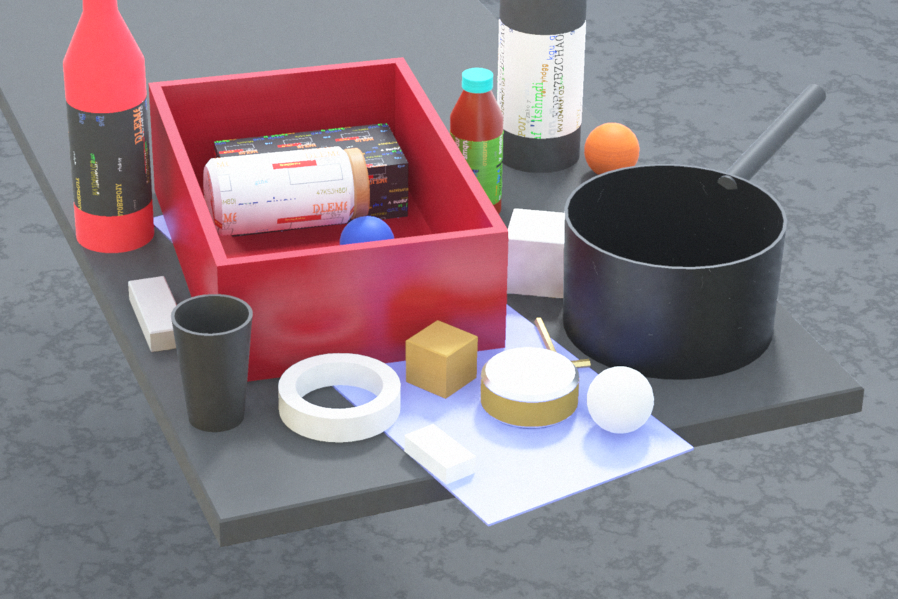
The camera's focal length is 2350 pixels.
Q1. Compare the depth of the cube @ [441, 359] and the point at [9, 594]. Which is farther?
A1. The point at [9, 594]

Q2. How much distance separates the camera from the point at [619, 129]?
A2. Roughly 2.40 metres

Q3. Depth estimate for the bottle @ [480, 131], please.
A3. Roughly 2.29 metres

